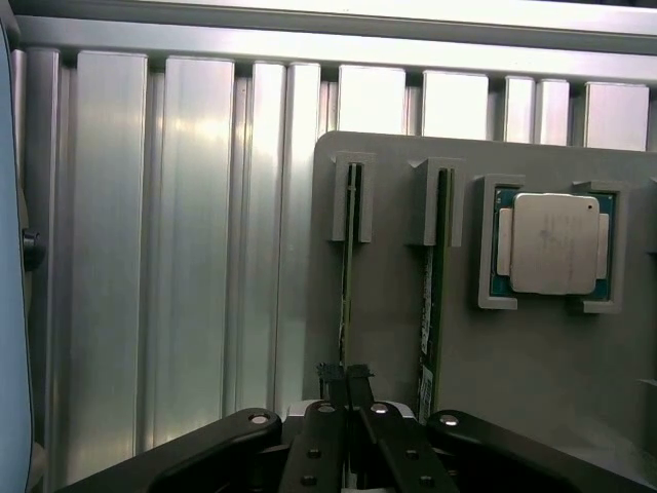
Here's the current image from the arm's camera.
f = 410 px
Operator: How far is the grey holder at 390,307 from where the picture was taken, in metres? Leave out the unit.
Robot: 0.183
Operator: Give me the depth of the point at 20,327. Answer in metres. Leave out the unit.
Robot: 0.144
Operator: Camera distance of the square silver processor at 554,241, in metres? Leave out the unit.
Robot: 0.171
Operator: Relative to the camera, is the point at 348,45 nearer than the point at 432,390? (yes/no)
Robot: No
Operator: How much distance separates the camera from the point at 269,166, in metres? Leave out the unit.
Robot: 0.188
